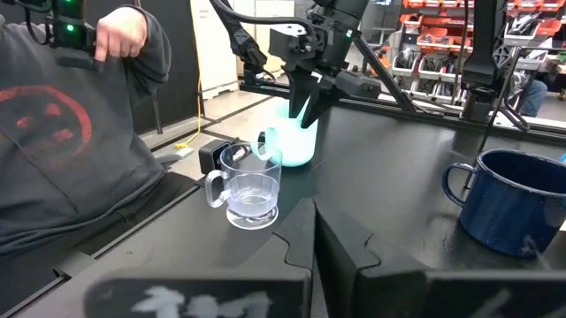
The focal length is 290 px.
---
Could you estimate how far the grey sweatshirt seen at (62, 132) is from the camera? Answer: About 59.2 centimetres
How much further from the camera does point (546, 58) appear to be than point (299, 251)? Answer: About 167.2 centimetres
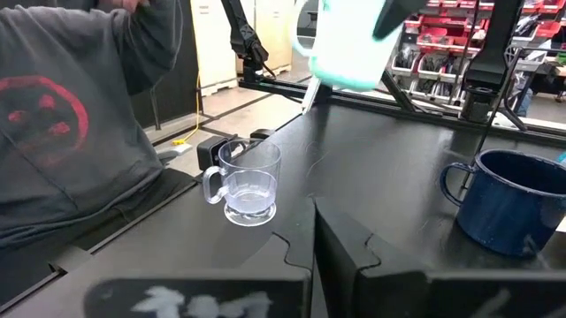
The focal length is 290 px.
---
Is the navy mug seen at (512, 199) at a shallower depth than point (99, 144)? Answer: Yes
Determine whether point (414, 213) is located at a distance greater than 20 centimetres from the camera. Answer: Yes
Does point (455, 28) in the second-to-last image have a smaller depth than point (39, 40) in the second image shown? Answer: No
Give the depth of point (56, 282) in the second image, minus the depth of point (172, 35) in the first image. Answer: -219.0 centimetres
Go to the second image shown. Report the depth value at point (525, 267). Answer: About 30.9 centimetres
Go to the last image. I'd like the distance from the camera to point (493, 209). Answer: About 31.0 centimetres
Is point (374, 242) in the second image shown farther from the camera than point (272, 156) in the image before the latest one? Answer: No
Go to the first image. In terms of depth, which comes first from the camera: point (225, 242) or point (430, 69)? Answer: Point (225, 242)
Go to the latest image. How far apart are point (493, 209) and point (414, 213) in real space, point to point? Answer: About 9.0 centimetres
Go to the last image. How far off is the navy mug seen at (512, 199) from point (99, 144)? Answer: About 76.6 centimetres
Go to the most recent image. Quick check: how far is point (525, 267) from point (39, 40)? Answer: About 84.6 centimetres
